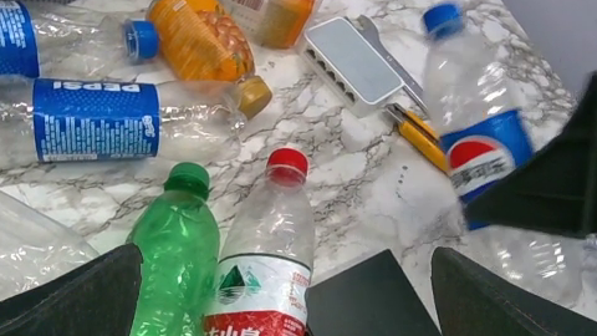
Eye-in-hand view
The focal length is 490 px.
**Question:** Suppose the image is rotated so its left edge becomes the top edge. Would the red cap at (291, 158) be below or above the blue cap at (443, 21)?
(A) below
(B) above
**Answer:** B

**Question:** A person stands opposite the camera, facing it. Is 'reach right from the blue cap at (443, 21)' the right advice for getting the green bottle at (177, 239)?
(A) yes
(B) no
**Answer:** A

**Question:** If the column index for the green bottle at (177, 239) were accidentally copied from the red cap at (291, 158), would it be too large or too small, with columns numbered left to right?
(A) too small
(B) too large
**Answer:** B

